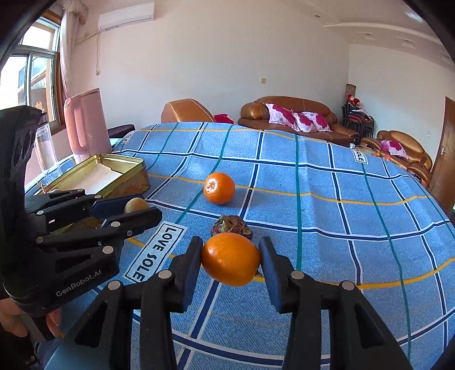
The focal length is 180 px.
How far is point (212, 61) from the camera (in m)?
1.960
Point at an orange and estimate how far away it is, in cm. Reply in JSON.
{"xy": [229, 258], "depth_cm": 9.8}
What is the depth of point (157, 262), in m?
0.168
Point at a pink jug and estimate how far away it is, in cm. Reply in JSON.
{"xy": [93, 143], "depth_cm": 37.5}
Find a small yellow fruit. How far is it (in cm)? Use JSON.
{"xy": [136, 204], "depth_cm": 13.8}
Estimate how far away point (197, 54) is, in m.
1.829
